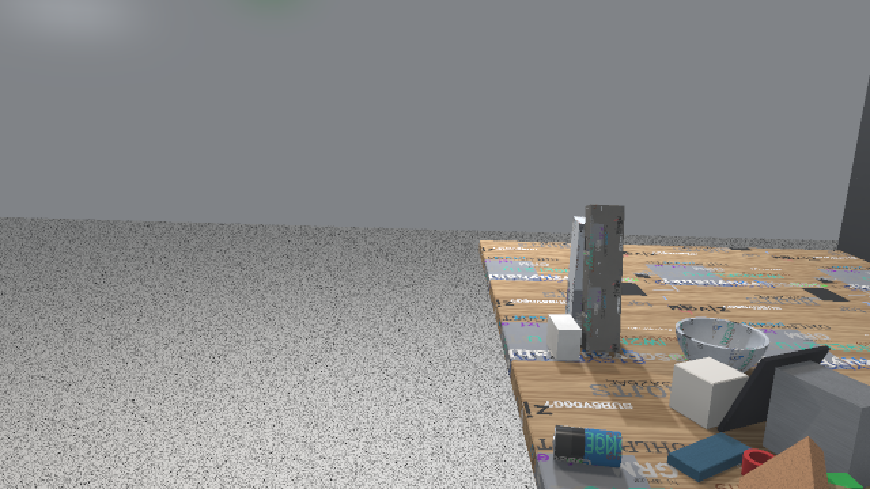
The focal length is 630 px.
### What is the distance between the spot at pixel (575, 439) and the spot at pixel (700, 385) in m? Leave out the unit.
0.175

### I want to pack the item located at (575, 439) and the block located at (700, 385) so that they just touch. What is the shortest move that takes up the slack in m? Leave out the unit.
0.123

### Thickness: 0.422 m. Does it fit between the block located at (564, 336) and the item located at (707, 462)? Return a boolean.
false

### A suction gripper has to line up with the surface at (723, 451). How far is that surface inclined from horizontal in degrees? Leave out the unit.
1

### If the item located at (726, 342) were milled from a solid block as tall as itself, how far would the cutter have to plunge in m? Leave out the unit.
0.047

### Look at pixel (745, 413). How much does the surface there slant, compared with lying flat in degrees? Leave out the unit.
69

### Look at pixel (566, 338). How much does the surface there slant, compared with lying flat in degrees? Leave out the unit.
90

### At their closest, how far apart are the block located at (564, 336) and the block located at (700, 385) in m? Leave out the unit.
0.142

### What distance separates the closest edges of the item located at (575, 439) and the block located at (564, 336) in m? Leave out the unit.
0.215

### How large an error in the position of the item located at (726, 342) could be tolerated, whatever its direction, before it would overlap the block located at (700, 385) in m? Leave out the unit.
0.044

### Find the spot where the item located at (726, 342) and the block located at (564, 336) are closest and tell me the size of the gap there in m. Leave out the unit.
0.121

